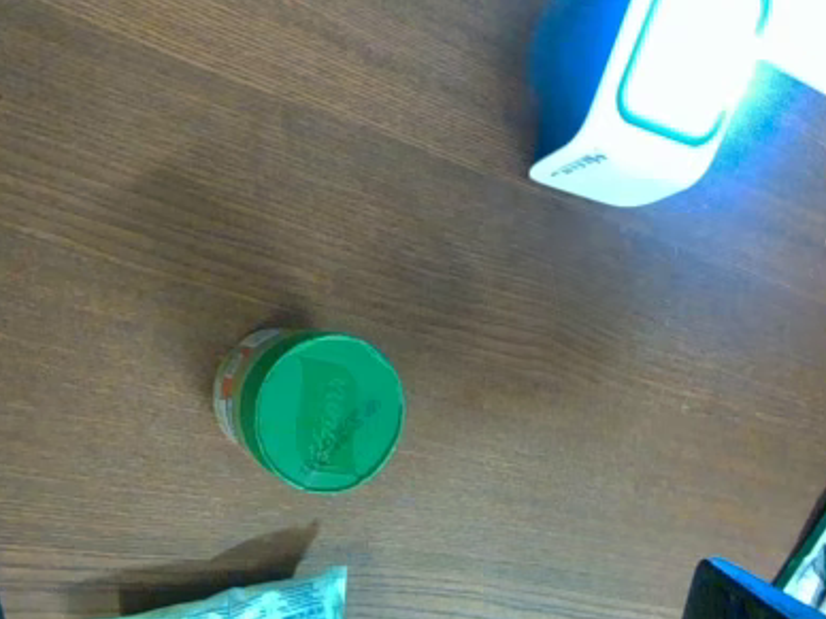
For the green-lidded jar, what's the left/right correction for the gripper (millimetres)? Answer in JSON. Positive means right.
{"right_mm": -17}
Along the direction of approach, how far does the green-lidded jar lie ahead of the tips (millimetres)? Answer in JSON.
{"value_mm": 173}
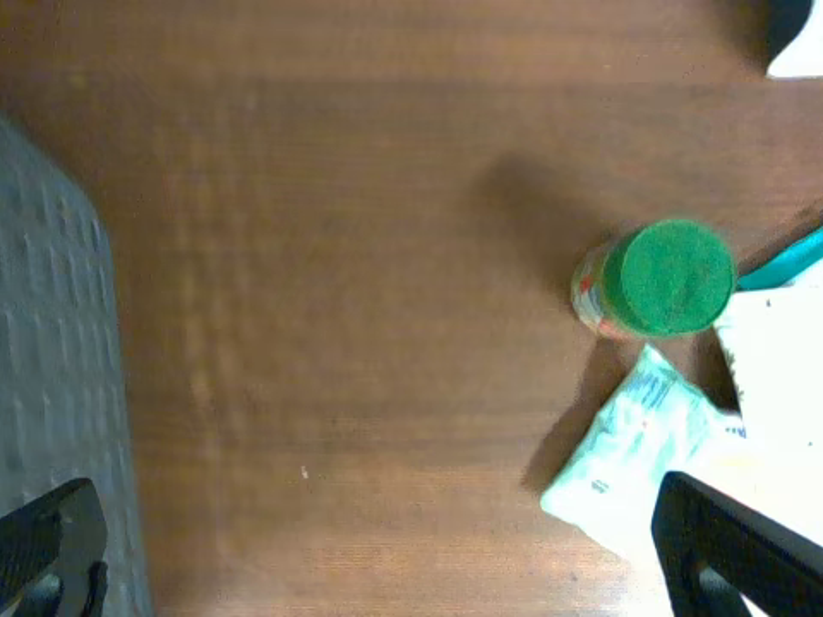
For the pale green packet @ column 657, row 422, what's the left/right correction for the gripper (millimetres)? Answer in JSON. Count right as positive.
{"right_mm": 176}
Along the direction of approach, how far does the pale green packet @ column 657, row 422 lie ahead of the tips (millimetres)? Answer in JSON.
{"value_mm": 215}
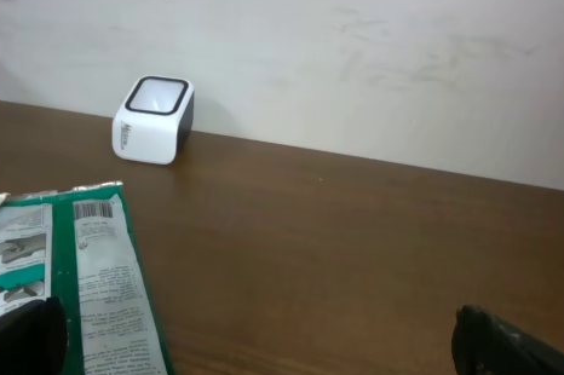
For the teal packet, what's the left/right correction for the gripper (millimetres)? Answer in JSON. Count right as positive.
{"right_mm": -180}
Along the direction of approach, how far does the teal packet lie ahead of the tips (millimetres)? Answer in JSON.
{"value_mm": 234}
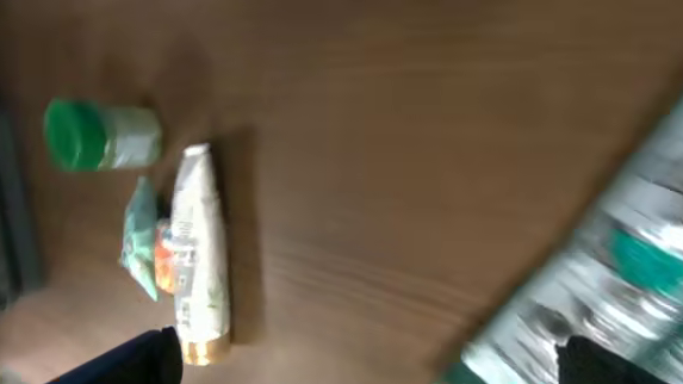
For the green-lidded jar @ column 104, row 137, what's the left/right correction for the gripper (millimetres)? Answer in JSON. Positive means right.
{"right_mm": -247}
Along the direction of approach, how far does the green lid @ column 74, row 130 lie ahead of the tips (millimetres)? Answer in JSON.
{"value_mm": 278}
